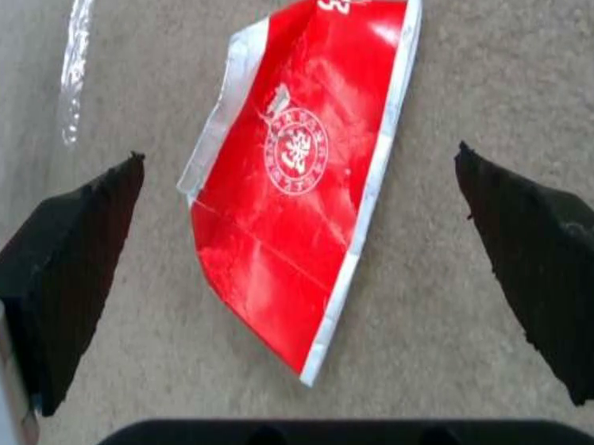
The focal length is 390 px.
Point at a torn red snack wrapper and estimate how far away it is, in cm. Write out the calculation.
Position in the image: (283, 177)
Opposite edges: (201, 136), (377, 194)
Apparent span = sqrt((377 - 201)^2 + (194 - 136)^2) = 185 px
Real span: about 9.2 cm
Depth = focal length * real span / apparent span = 390 * 9.2 / 185 = 19.4 cm
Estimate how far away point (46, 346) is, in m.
0.074
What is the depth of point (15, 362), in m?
0.070
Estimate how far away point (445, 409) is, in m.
0.177
